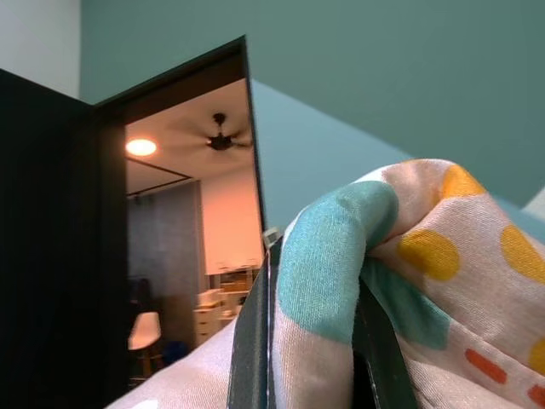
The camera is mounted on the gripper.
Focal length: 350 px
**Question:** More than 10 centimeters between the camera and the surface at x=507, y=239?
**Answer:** No

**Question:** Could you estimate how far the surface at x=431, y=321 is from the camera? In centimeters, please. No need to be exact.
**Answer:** 9 centimeters.

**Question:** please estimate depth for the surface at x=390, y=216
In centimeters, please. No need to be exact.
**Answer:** Roughly 9 centimeters from the viewpoint.

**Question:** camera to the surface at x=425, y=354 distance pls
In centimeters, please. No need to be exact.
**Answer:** Depth: 8 centimeters.

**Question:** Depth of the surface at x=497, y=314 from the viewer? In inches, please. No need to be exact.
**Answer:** Approximately 3 inches.

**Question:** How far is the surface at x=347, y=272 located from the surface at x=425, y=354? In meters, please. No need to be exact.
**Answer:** Around 0.04 meters, point to point.

